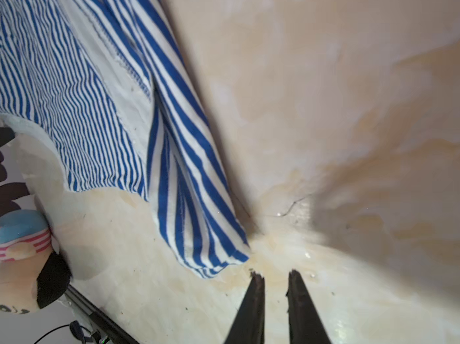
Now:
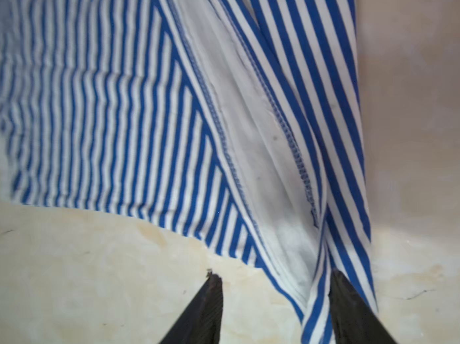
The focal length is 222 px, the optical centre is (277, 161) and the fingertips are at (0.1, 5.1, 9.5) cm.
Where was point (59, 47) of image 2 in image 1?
[52, 81]
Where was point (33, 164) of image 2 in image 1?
[72, 165]
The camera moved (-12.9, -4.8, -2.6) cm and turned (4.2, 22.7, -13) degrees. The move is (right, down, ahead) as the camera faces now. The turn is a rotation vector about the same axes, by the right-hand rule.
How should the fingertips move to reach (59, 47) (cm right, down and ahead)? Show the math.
Match in image 1: (52, 81)
Lens distortion: small
Corrected for the turn = (52, 81) rotated by (-4.2, -22.7, 13) degrees = (-190, -52)
Disparity in x = -190 - 59 = -249 px
Pixels from centre = -190 - 277 = -467 px
Depth = (focal length · move right - pixels from centre · move ahead) / disparity = (222 · (-12.9) - (-467) · (-2.6)) / (-249) = (-2863.8 - 1214.2) / (-249) = -4078 / (-249) = 16.4 cm
Right of the camera ≈ -16.2 cm
Down from the camera ≈ -7.8 cm
From the fingertips = (right, down, depth) - fingertips = (-16.2, -7.8, 16.4) - (0.1, 5.1, 9.5) = (-16.3, -12.9, 6.9) cm
Between the fingers? no
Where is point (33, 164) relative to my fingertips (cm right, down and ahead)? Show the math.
Match in image 1: (72, 165)
Lens distortion: small
Corrected for the turn = (72, 165) rotated by (-4.2, -22.7, 13) degrees = (-197, 95)
Disparity in x = -197 - 33 = -230 px
Pixels from centre = -197 - 277 = -474 px
Depth = (focal length · move right - pixels from centre · move ahead) / disparity = (222 · (-12.9) - (-474) · (-2.6)) / (-230) = (-2863.8 - 1232.4) / (-230) = -4096.2 / (-230) = 17.8 cm
Right of the camera = (x - centre x) · depth / focal length = (33 - 277) · 17.8 / 222 = -19.6 cm
Down from the camera = (y - centre y) · depth / focal length = (164 - 161) · 17.8 / 222 = 0.2 cm
From the fingertips = (right, down, depth) - fingertips = (-19.6, 0.2, 17.8) - (0.1, 5.1, 9.5) = (-19.7, -4.9, 8.3) cm
Between the fingers? no
